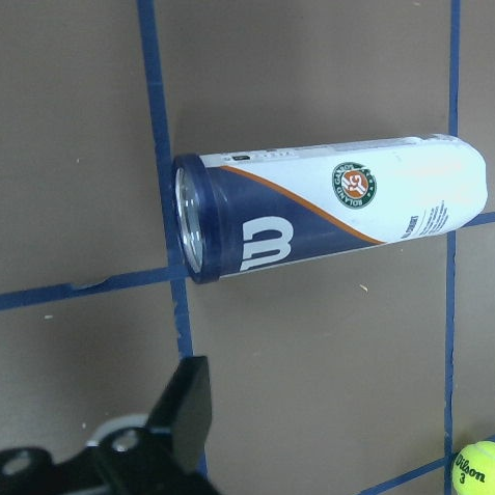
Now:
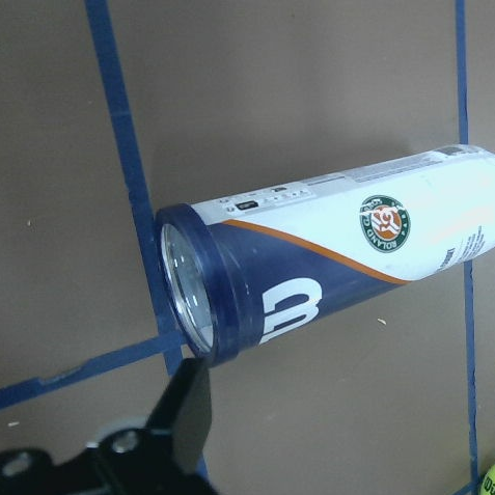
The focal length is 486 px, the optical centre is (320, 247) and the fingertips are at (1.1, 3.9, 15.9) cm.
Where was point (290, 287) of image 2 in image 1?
[266, 222]
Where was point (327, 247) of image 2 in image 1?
[300, 196]
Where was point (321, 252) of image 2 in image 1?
[294, 199]
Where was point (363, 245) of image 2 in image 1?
[332, 199]
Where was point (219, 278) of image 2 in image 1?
[209, 208]
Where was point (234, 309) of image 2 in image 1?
[218, 235]
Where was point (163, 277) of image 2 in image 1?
[175, 217]
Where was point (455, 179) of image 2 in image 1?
[424, 158]
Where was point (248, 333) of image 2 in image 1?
[230, 257]
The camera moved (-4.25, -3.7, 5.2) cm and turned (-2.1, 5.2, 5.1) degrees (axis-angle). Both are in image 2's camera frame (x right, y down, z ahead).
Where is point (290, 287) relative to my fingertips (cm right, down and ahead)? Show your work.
Match in image 1: (266, 222)
Lens distortion: small
Without the rotation = (266, 222) rotated by (2.1, -5.2, -5.1) degrees = (218, 211)
Shift in y = 211 − 287 = -76 px
Pixels from centre = 211 − 247 = -36 px
Depth = (focal length × move down − pixels from centre × move ahead) ÷ shift = (486 × (-3.7) − (-36) × 5.2) ÷ (-76) = (-1798.2 − (-187.2)) ÷ (-76) = -1611 ÷ (-76) = 21.2 cm
Right of the camera = (x − centre x) × depth ÷ focal length = (290 − 320) × 21.2 ÷ 486 = -1.3 cm
Down from the camera = (y − centre y) × depth ÷ focal length = (287 − 247) × 21.2 ÷ 486 = 1.7 cm
From the fingertips = (right, down, depth) − fingertips = (-1.3, 1.7, 21.2) − (1.1, 3.9, 15.9) = (-2.4, -2.2, 5.3) cm
Between the fingers? no
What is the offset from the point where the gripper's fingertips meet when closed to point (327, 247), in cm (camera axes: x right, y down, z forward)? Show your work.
Match in image 1: (300, 196)
Lens distortion: small
Without the rotation = (300, 196) rotated by (2.1, -5.2, -5.1) degrees = (250, 181)
Shift in x = 250 − 327 = -77 px
Pixels from centre = 250 − 320 = -70 px
Depth = (focal length × move right − pixels from centre × move ahead) ÷ shift = (486 × (-4.25) − (-70) × 5.2) ÷ (-77) = (-2065.5 − (-364)) ÷ (-77) = -1701.5 ÷ (-77) = 22.1 cm
Right of the camera = (x − centre x) × depth ÷ focal length = (327 − 320) × 22.1 ÷ 486 = 0.3 cm
Down from the camera = (y − centre y) × depth ÷ focal length = (247 − 247) × 22.1 ÷ 486 = 0.0 cm
From the fingertips = (right, down, depth) − fingertips = (0.3, 0.0, 22.1) − (1.1, 3.9, 15.9) = (-0.8, -3.9, 6.2) cm
Between the fingers? no
